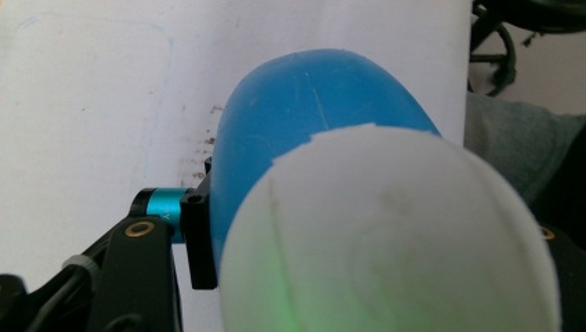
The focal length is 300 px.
Query: Is the cap located at (386, 235) in excess of 3.5cm from the lens? Write 1 for yes and 0 for no.
Result: 1
Query: Is the surface at (524, 60) in excess of 67cm from the lens? Write 1 for yes and 0 for no.
Result: 1
Query: Is the surface at (155, 176) in excess of 70cm from the lens? Write 1 for yes and 0 for no.
Result: 0
Query: Is the surface at (148, 122) in excess of 60cm from the lens? Write 1 for yes and 0 for no.
Result: 0
